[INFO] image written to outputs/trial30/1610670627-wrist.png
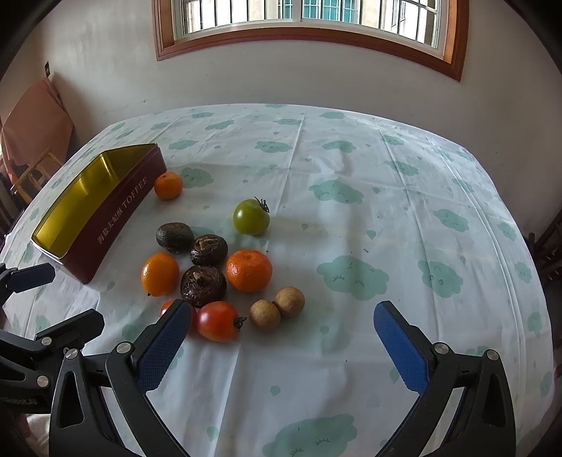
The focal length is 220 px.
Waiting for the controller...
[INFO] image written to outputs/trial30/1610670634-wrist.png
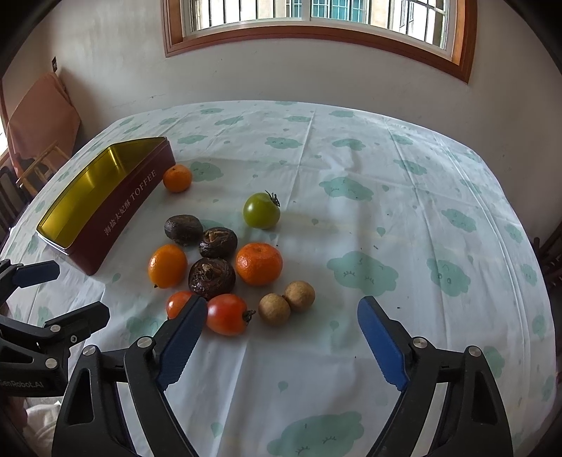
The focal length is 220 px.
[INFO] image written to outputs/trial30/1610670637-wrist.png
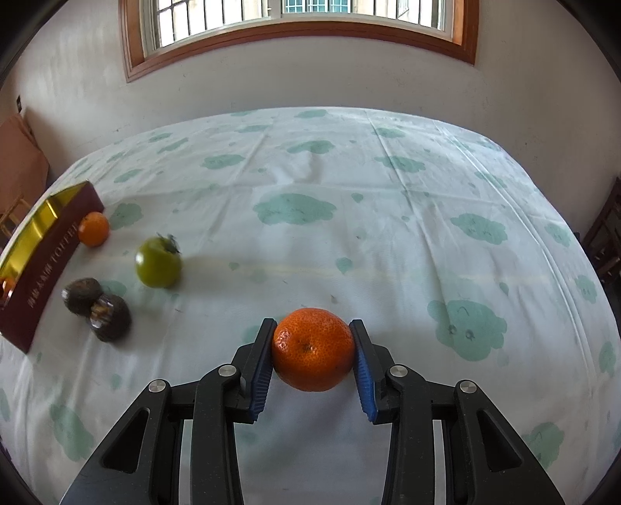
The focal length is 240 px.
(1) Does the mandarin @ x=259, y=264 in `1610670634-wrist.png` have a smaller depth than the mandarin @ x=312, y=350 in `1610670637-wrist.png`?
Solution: Nope.
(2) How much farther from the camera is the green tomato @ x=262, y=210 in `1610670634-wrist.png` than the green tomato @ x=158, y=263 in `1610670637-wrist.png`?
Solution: 7.1 cm.
